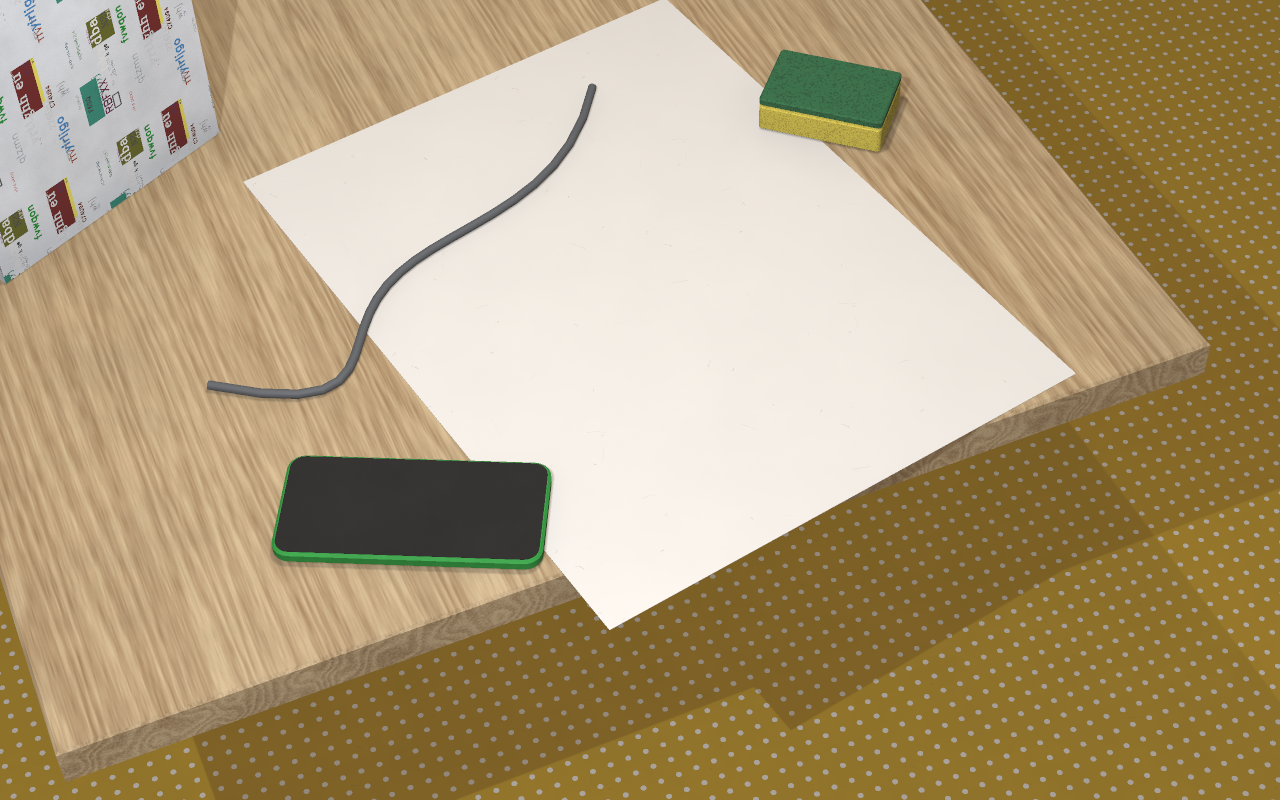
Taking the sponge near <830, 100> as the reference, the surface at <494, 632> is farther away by 0.57 m.
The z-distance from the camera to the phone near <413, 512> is 1.33 m.
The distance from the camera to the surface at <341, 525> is 1.33 m.
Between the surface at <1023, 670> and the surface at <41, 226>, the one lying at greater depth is the surface at <1023, 670>.
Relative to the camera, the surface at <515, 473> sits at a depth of 1.35 m.
